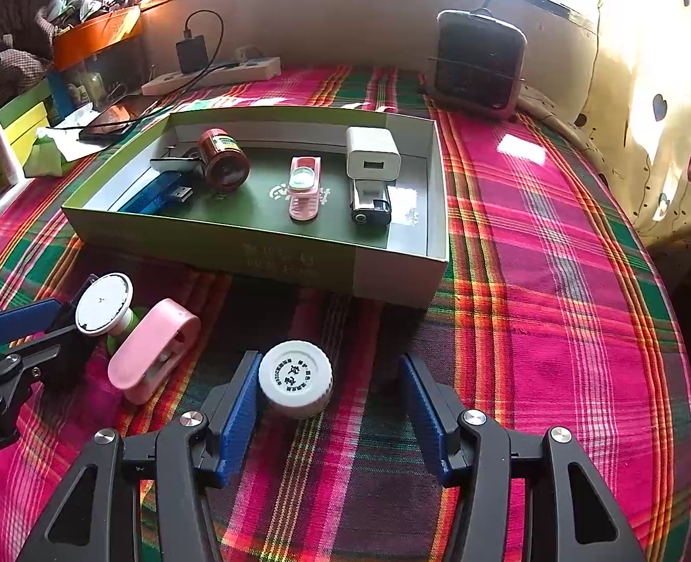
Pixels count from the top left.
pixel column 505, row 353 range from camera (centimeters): 13.1
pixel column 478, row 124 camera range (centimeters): 30.5
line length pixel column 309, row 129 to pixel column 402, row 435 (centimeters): 22.4
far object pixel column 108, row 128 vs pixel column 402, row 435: pixel column 108, row 128
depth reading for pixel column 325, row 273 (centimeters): 13.8
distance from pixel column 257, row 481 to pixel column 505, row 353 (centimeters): 12.2
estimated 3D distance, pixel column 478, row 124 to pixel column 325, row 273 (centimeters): 29.8
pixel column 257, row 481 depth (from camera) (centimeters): 9.5
